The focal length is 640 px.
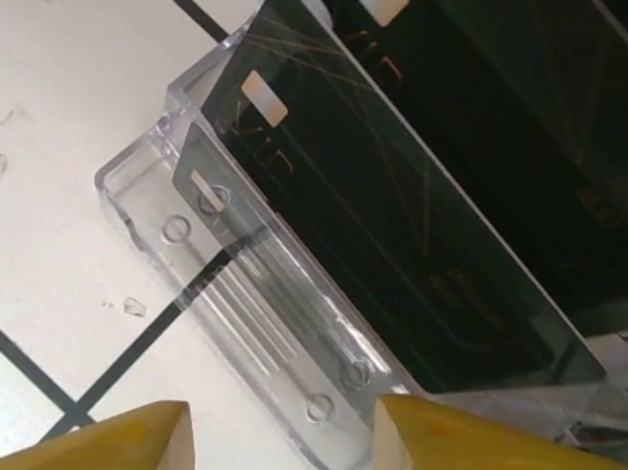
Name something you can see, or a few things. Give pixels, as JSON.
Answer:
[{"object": "clear plastic rack", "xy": [236, 285]}]

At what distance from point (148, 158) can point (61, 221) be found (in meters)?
0.029

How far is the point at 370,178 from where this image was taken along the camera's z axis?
118mm

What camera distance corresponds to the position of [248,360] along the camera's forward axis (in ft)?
0.573

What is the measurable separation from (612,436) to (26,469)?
0.326ft

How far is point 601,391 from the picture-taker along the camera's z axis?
0.375 ft

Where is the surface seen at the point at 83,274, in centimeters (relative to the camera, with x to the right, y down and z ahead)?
(-6.2, 1.0, 16.9)

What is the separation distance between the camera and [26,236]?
0.548 ft

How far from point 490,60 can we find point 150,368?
4.63 inches

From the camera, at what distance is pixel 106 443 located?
7.5 centimetres

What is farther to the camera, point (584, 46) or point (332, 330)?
point (332, 330)

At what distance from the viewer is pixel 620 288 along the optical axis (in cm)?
11.5

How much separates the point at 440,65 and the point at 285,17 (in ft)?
0.090

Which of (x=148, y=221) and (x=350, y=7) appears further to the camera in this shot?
(x=148, y=221)

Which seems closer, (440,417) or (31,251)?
(440,417)

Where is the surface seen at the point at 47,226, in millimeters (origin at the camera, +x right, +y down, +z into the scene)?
(-71, -2, 168)

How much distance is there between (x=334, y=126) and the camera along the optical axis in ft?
0.379

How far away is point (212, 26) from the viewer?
0.175 metres
